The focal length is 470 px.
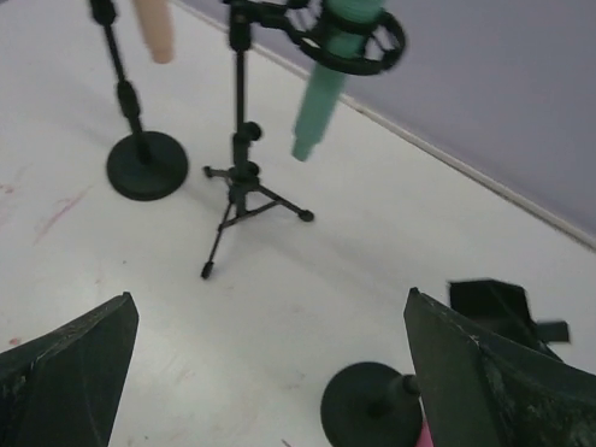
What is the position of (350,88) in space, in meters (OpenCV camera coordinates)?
(0.082, -0.209, 0.744)

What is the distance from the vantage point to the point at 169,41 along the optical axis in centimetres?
47.8

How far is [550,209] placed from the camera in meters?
0.67

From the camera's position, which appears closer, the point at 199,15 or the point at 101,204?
the point at 101,204

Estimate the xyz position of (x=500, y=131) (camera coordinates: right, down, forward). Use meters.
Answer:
(0.272, -0.123, 0.642)

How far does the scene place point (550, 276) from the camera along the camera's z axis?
2.013 ft

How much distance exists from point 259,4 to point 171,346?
0.37 metres

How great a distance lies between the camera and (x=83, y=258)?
0.57 metres

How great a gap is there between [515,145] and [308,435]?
45.8cm

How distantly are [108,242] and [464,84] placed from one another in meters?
0.50

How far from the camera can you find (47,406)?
0.09m

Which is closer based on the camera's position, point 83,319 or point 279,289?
point 83,319

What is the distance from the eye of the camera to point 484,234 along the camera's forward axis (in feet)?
2.09

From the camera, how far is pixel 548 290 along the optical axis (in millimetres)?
603

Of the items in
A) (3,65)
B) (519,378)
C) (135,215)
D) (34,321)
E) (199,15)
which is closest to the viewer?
(519,378)

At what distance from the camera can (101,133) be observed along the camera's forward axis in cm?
66.8

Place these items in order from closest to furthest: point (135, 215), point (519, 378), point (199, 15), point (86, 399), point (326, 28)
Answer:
point (519, 378), point (86, 399), point (326, 28), point (135, 215), point (199, 15)

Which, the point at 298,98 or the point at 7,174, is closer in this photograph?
the point at 7,174

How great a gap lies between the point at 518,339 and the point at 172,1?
0.81 metres

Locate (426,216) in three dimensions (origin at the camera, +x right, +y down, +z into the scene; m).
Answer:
(0.174, -0.009, 0.644)

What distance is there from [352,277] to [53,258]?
0.37 metres

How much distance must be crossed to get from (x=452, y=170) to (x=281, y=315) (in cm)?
33.1

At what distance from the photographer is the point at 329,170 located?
26.33 inches
